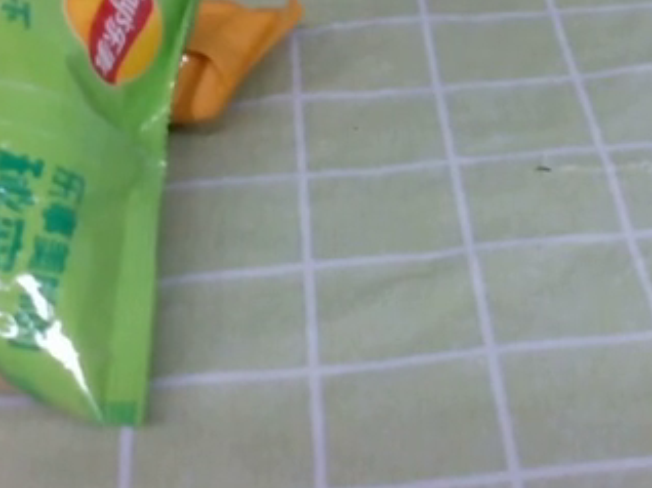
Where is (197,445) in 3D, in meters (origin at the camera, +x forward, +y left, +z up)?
(0.327, 0.032, -0.052)

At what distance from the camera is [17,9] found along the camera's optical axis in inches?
13.09

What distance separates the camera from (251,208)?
0.39 m

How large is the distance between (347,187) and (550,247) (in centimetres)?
6.8

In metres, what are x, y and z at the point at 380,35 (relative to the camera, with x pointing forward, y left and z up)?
(0.454, -0.020, 0.077)

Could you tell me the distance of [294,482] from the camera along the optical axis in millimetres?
316

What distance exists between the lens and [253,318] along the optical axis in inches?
14.04

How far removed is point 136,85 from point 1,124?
0.150 feet

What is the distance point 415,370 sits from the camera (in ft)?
1.11

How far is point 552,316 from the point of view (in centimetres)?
35.0

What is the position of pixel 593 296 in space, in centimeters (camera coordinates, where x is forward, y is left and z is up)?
(35.4, -7.7, -1.5)

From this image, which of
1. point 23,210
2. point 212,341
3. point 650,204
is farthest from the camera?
point 650,204

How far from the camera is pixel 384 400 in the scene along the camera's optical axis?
0.33 m

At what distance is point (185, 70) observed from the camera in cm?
39.9

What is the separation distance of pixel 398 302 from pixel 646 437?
8.1cm

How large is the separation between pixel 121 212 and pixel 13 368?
48 millimetres

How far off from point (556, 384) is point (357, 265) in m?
0.07

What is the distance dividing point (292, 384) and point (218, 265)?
5.2 centimetres

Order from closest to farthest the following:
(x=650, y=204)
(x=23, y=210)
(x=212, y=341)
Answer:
(x=23, y=210), (x=212, y=341), (x=650, y=204)

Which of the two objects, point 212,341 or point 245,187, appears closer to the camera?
point 212,341

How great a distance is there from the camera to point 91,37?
0.34m

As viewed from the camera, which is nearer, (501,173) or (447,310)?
(447,310)

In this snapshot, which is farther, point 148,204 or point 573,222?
point 573,222
